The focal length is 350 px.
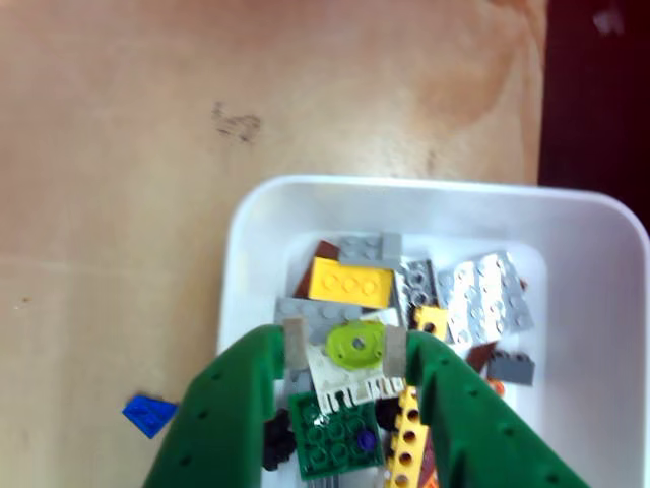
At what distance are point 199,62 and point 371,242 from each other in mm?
153

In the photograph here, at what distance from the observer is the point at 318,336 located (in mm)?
172

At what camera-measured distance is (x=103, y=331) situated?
0.624 ft

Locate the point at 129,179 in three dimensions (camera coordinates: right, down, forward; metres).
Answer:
(-0.112, -0.040, 0.204)

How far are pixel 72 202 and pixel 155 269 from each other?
0.205 feet

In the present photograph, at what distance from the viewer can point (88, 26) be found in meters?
0.218

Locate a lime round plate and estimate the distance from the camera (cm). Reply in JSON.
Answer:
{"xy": [356, 345], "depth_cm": 16.8}

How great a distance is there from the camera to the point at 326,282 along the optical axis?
178 mm

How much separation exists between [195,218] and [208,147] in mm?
43

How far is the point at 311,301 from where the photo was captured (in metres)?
0.176

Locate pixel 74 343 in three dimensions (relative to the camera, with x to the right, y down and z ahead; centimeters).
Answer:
(-13.3, 5.0, 18.9)

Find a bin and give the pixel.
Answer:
(594, 295)

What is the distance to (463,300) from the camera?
0.179 m

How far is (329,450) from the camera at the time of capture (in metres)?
0.164

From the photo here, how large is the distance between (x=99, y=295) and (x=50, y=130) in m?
0.104

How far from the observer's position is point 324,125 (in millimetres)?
214
